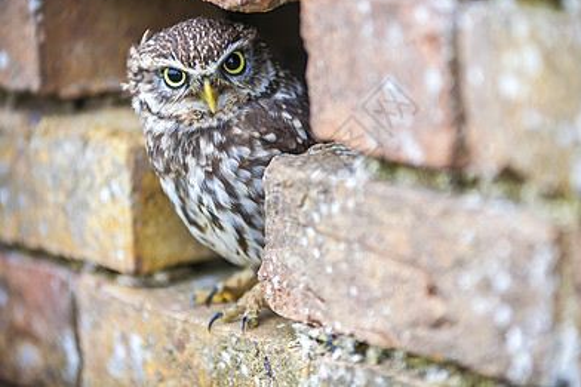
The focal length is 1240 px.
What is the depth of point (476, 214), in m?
0.546
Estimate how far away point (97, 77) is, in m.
0.813
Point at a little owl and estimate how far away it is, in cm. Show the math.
Position in the image: (218, 137)
Opposite edges: (197, 18), (251, 323)
Apparent span = √((251 − 197)² + (323 − 18)²) = 310 px
True span ≈ 18.5 cm
Depth = focal length × true span / apparent span = 1240 × 18.5 / 310 = 74.0 cm
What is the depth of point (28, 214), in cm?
83.0
